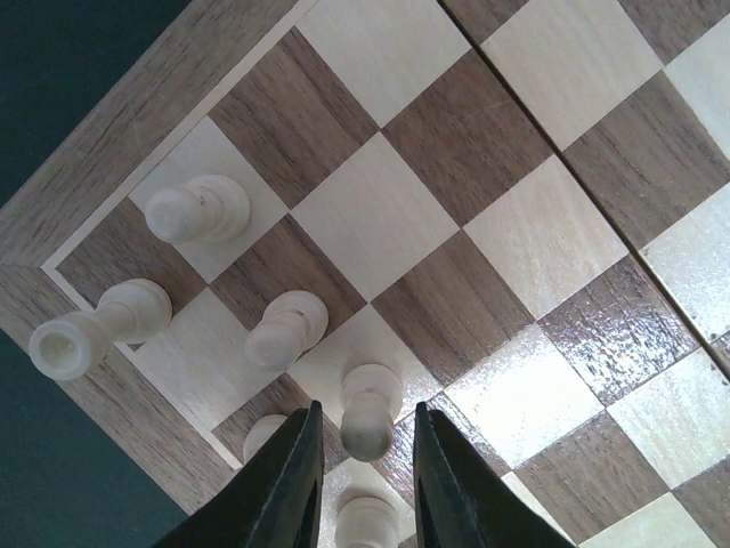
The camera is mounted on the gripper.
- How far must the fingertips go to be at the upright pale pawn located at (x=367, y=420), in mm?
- Approx. 5 mm.
